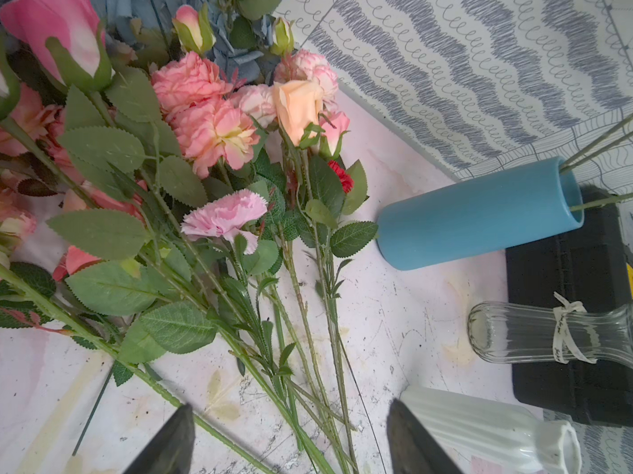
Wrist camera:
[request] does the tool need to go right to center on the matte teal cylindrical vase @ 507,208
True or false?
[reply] true
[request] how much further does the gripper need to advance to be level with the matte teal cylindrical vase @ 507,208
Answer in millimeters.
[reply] roughly 236 mm
